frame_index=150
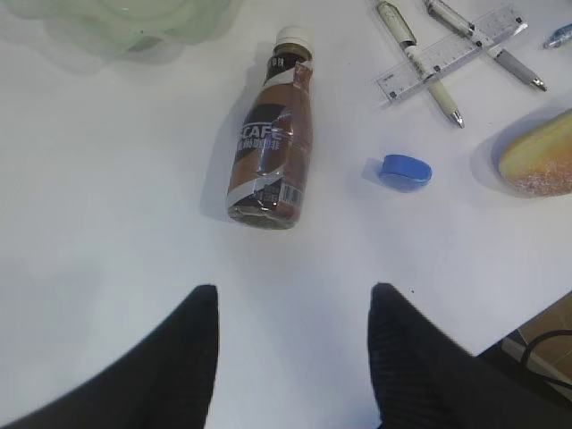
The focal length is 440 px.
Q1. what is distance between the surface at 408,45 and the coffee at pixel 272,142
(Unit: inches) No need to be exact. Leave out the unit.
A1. 7

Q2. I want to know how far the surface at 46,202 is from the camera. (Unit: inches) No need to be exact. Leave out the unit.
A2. 14

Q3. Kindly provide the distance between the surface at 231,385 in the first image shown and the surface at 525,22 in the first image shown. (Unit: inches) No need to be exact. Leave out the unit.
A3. 17

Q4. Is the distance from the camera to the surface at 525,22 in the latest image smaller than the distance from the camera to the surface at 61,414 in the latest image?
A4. No

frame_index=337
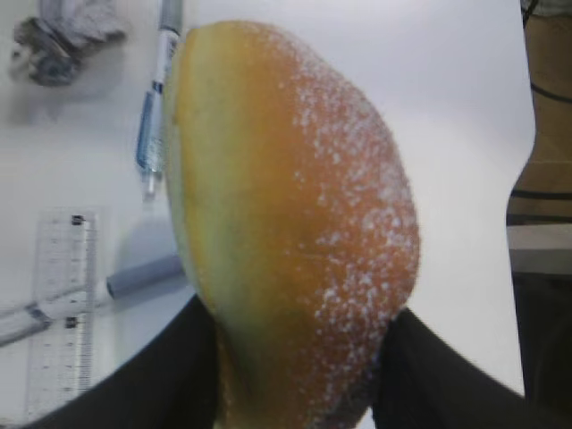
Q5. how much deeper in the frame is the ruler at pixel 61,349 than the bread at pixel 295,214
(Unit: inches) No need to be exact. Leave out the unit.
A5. 5

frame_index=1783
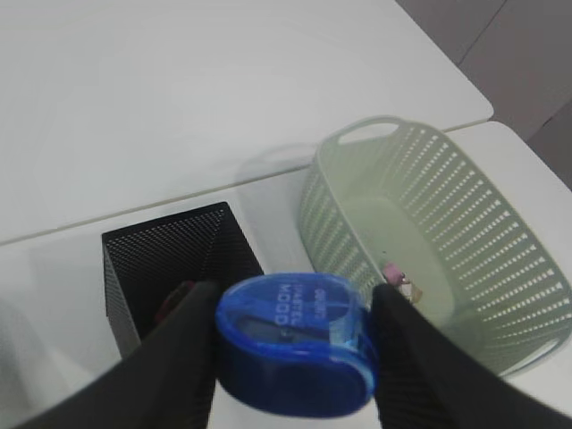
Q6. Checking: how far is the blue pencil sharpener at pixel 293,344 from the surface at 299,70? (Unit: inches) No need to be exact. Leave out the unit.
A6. 19

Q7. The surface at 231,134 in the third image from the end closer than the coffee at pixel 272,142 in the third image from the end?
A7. No

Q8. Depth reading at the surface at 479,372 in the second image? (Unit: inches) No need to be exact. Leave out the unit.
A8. 3

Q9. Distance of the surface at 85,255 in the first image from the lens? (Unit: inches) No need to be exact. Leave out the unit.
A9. 14

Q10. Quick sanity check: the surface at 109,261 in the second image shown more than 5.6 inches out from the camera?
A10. Yes

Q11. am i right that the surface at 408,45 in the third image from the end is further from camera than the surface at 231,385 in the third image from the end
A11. Yes

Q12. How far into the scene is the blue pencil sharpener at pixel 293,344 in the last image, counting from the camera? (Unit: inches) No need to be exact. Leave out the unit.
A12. 4

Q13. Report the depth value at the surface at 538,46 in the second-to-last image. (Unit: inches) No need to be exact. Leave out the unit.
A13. 44

